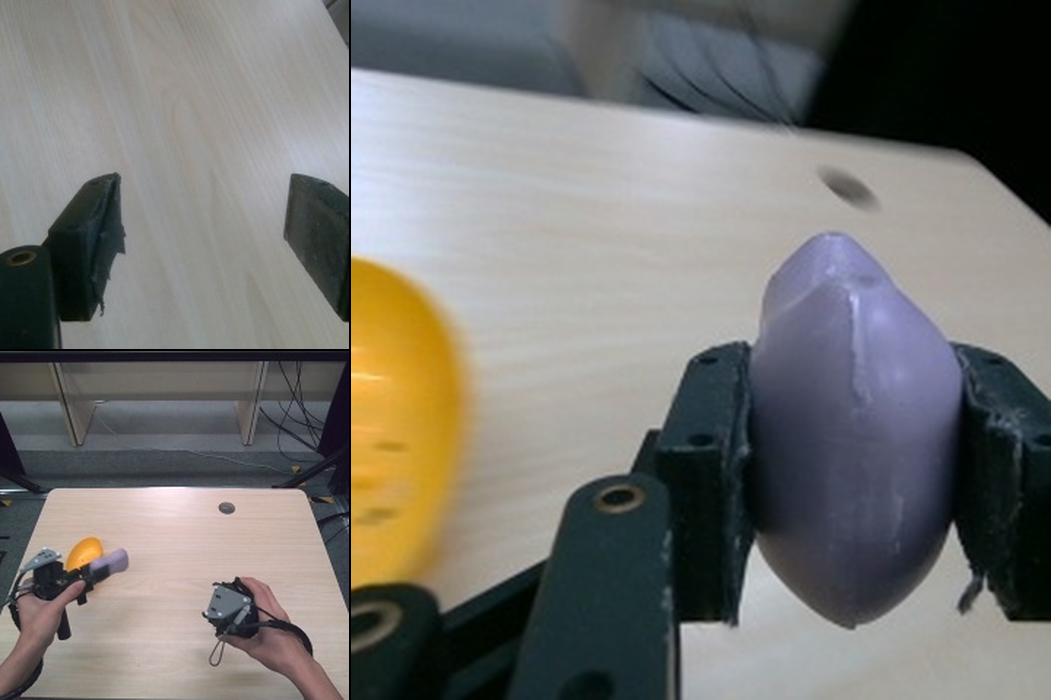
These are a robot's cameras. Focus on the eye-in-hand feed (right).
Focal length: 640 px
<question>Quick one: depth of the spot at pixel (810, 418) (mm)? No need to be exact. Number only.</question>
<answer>80</answer>
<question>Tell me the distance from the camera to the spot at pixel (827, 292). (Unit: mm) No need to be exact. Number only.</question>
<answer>83</answer>
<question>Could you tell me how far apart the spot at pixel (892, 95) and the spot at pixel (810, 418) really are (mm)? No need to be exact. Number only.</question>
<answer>1374</answer>
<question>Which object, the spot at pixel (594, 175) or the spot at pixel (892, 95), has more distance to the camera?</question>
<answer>spot at pixel (892, 95)</answer>
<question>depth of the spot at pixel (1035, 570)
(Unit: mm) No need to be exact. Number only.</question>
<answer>71</answer>
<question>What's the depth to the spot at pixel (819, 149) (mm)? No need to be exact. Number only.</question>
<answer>549</answer>
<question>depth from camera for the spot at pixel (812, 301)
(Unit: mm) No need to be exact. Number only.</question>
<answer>84</answer>
